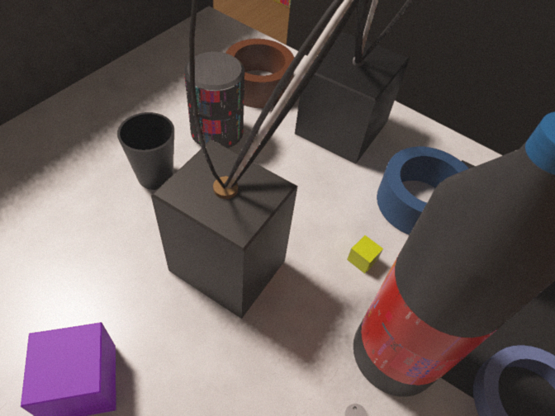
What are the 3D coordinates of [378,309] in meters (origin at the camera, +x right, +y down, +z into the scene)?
(0.085, 0.086, 0.393)

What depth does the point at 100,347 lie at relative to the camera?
39.7 cm

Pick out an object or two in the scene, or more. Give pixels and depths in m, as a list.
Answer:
- bottle (476, 257): 0.267 m
- cube (69, 371): 0.383 m

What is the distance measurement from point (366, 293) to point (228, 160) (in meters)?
0.22

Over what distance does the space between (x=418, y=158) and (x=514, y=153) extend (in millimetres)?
333

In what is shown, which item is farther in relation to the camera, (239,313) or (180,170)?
(239,313)

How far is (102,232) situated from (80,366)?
19.0 cm

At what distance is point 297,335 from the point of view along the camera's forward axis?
1.584 ft

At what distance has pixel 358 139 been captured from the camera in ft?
1.96

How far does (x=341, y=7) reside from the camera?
30.5 cm

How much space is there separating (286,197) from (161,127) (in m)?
0.23

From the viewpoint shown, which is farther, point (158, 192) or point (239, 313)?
point (239, 313)

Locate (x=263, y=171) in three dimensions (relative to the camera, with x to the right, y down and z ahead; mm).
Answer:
(-14, -34, 429)

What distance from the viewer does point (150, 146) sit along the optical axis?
0.58 meters

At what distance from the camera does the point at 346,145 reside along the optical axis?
0.62 metres

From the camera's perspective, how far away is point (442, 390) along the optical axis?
18.15 inches

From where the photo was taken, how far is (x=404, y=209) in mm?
543
